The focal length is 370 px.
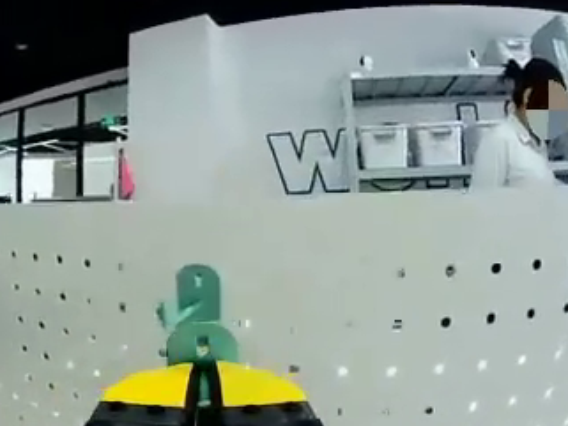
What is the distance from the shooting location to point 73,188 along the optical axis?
12.110 ft

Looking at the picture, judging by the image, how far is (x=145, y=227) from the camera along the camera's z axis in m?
0.200

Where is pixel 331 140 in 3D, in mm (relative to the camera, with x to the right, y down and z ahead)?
(349, -504, 2618)

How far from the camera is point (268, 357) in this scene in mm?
190

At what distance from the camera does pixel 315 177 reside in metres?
2.638

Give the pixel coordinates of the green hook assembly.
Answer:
(195,317)

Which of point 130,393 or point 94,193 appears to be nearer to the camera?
point 130,393

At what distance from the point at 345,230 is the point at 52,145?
4525mm

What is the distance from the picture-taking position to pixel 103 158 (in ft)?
11.840

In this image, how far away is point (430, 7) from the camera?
2.414m

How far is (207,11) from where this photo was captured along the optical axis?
267.5 centimetres

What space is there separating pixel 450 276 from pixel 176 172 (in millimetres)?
2648

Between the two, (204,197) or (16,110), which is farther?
(16,110)

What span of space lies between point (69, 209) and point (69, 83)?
4.220 metres

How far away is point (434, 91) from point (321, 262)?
2494 millimetres

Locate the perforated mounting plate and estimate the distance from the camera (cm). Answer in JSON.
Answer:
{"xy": [406, 338], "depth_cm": 17.7}

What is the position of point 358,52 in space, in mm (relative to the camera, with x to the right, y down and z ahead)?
(591, -1149, 2543)

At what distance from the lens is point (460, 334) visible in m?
0.172

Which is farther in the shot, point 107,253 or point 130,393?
point 107,253
